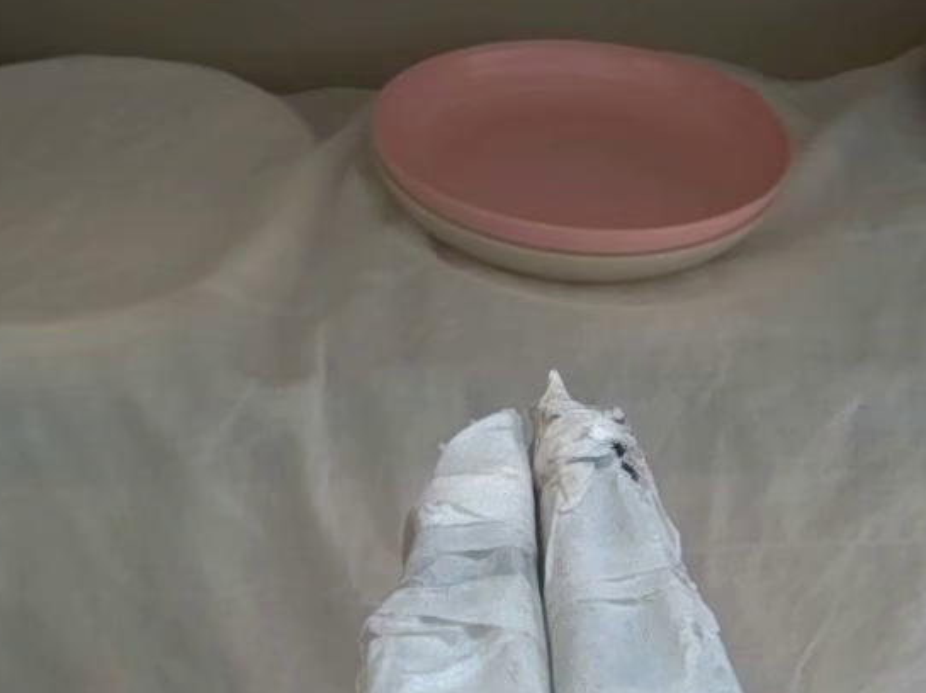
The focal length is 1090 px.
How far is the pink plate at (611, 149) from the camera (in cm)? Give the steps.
True size ≈ 18.5 cm
Endpoints: (372, 129), (788, 164)
Size in the image = √((788 - 372)² + (164 - 129)²) = 417 px
Depth = focal length · true size / size in the image = 1090 · 18.5 / 417 = 48.4 cm
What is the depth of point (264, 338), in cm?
44.3
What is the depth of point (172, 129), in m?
0.540
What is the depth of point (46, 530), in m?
0.471
